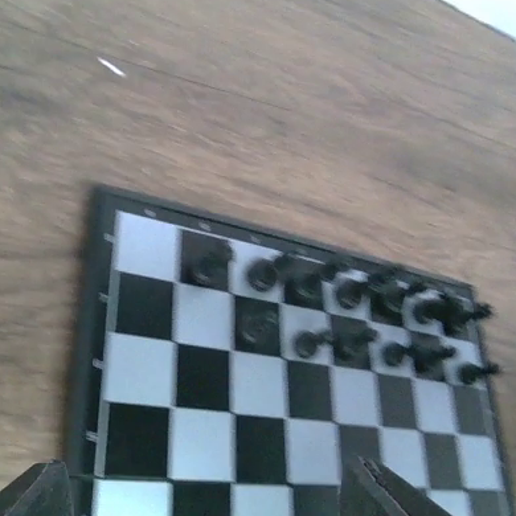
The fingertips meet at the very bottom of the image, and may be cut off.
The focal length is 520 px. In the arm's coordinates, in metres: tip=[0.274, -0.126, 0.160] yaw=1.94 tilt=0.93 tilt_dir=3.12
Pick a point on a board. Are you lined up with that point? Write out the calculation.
Board: pixel (212, 439)
Spot straight below the gripper: (48, 508)
Gap right in the image ~ 0.069 m
Gap up in the image ~ 0.030 m
Image right, in the arm's axes = (cos(yaw), sin(yaw)) = (cos(1.94), sin(1.94)) = (-0.361, 0.933)
Image up, in the arm's axes = (-sin(yaw), cos(yaw)) = (-0.933, -0.361)
Move = gap right * image right + gap up * image up = 0.069 * (-0.361, 0.933) + 0.030 * (-0.933, -0.361) = (-0.053, 0.054) m
Target = tip + move = (0.274, -0.126) + (-0.053, 0.054) = (0.221, -0.072) m
Distance to move = sqrt((-0.053)**2 + 0.054**2) = 0.076 m
Lined up (within 0.02 m)? 0.076 >= 0.02, so no
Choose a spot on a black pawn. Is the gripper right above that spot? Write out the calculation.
Black pawn: pixel (267, 271)
Spot straight below the gripper: (48, 508)
Gap right in the image ~ 0.102 m
Gap up in the image ~ 0.123 m
Image right, in the arm's axes = (cos(yaw), sin(yaw)) = (cos(1.94), sin(1.94)) = (-0.361, 0.933)
Image up, in the arm's axes = (-sin(yaw), cos(yaw)) = (-0.933, -0.361)
Move = gap right * image right + gap up * image up = 0.102 * (-0.361, 0.933) + 0.123 * (-0.933, -0.361) = (-0.152, 0.051) m
Target = tip + move = (0.274, -0.126) + (-0.152, 0.051) = (0.122, -0.075) m
Distance to move = sqrt((-0.152)**2 + 0.051**2) = 0.160 m
Lined up (within 0.02 m)? 0.160 >= 0.02, so no
